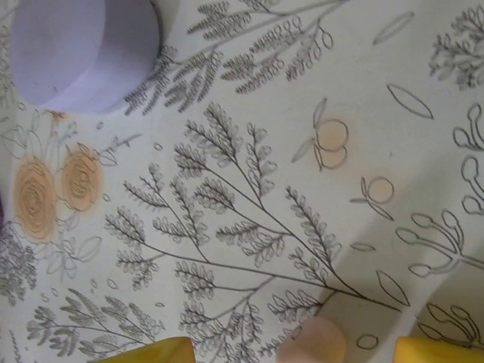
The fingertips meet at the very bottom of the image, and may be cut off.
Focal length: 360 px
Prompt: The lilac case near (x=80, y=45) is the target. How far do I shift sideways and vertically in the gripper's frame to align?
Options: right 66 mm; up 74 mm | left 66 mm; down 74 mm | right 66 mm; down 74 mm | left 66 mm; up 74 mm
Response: left 66 mm; up 74 mm

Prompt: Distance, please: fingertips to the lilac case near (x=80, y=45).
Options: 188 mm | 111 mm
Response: 111 mm

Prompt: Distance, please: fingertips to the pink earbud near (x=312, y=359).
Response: 5 mm

